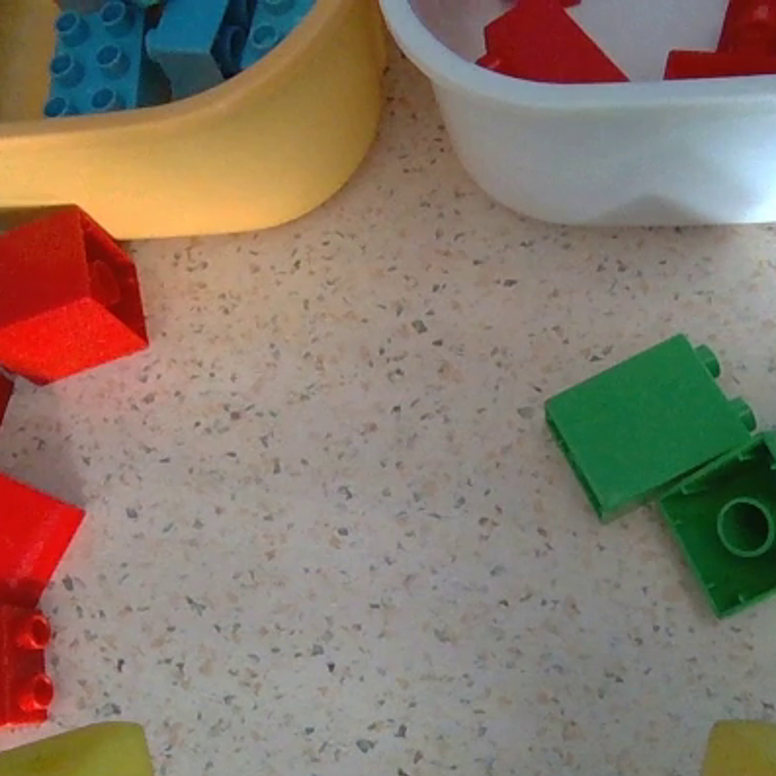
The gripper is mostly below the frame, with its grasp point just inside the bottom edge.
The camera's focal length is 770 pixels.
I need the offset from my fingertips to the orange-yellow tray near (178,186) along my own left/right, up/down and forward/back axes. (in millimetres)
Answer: left: 64 mm, up: 52 mm, forward: 147 mm
